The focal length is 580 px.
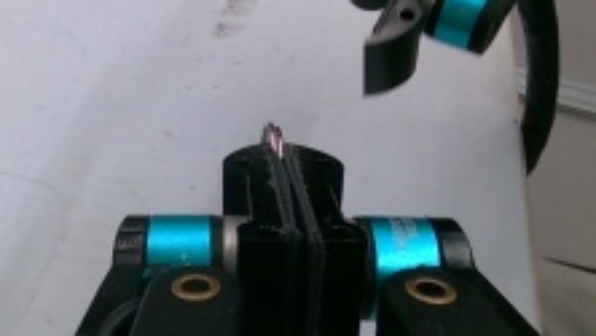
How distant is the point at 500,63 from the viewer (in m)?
0.455

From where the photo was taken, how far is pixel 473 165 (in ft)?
1.283

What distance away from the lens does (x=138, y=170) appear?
1.148 feet

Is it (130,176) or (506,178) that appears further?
(506,178)

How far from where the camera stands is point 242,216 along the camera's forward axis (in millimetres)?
92

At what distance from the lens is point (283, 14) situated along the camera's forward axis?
1.496 feet

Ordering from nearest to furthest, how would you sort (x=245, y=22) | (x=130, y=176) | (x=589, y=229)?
1. (x=130, y=176)
2. (x=245, y=22)
3. (x=589, y=229)

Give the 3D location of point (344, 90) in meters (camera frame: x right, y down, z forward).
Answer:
(0.031, -0.054, 0.416)

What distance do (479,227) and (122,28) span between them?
28.2 centimetres

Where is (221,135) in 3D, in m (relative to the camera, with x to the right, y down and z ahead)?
(-0.051, -0.021, 0.376)

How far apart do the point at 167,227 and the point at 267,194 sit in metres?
0.017

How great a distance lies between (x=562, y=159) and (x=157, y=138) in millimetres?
1169

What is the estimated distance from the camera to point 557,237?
47.78 inches

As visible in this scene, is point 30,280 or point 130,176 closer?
point 30,280

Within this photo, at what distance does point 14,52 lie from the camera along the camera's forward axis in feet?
1.295

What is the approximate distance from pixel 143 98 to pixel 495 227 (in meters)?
0.236

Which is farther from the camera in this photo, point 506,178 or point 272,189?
point 506,178

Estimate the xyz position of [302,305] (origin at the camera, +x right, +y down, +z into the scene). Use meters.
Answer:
(0.000, 0.020, 0.086)

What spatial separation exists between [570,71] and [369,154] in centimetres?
130.7

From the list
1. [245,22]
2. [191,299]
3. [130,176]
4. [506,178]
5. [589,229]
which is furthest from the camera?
[589,229]

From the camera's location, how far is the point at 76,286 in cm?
29.9

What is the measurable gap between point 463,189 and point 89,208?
228 mm

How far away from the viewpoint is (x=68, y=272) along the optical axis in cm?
30.3
